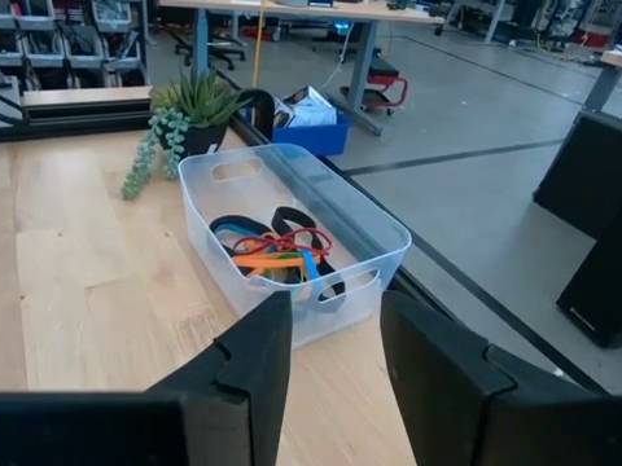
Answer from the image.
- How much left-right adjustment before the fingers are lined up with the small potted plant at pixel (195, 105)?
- Close to 13.0cm to the left.
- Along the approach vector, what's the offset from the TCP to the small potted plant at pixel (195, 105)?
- Close to 42.9cm.
